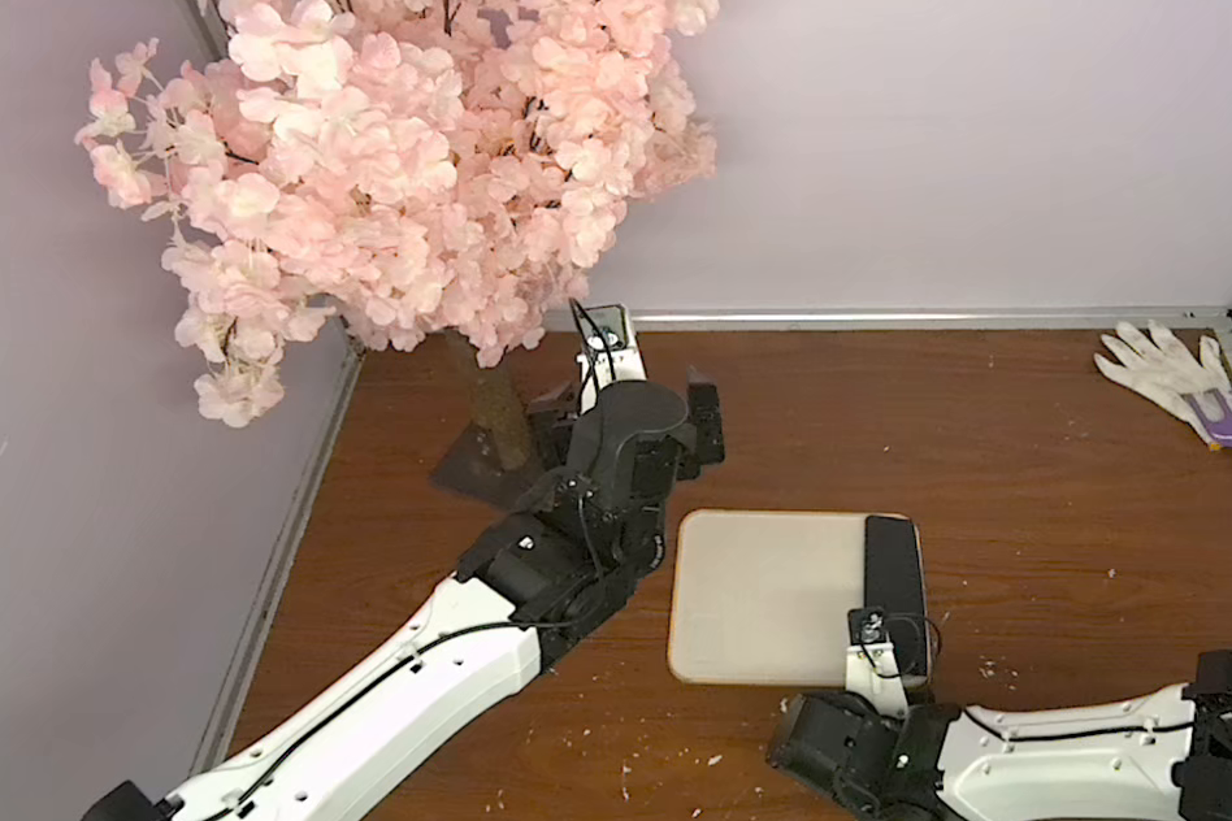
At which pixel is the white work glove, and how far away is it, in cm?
(1153, 368), 117.9 cm
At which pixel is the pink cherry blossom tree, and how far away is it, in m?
(391, 94), 0.558 m
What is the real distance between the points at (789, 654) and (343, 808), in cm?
53.6
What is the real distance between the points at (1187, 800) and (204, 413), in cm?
75.7
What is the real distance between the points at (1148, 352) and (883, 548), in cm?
46.6
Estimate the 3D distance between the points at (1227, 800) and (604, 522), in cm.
35.5
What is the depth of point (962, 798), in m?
0.591
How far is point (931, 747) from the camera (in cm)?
62.9
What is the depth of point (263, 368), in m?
0.736
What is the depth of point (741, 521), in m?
1.032
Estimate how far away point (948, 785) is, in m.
0.596
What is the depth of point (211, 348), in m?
0.743
